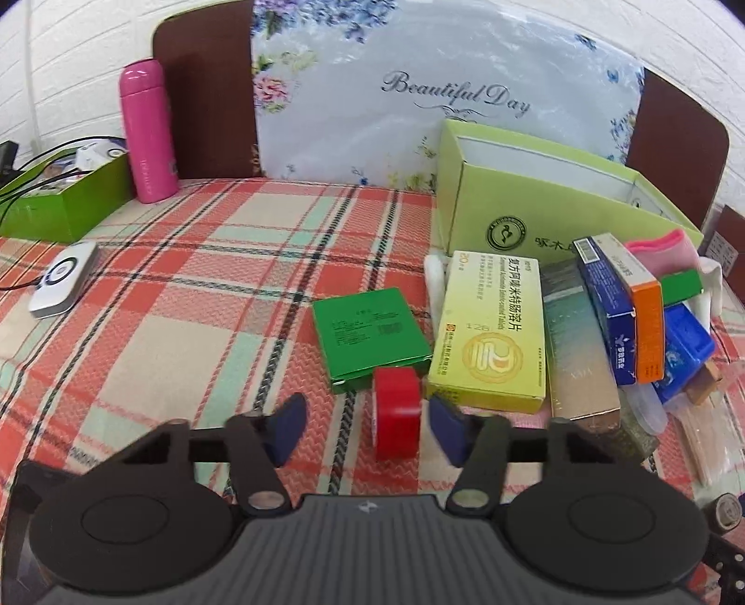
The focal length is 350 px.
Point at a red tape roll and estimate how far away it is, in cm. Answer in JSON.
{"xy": [397, 412], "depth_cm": 14.1}
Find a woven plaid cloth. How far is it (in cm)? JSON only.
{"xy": [196, 289], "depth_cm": 24.6}
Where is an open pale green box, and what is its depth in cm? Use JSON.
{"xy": [550, 205], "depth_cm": 23.8}
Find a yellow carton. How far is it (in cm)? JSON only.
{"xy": [489, 331], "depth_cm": 19.5}
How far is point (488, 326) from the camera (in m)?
0.198
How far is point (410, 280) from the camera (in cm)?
26.5
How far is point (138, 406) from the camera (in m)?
0.169
